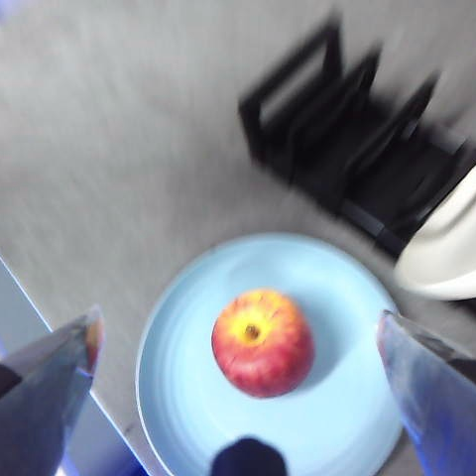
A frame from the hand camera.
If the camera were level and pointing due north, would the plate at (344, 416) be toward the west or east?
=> East.
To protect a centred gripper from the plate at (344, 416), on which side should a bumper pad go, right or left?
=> Right.
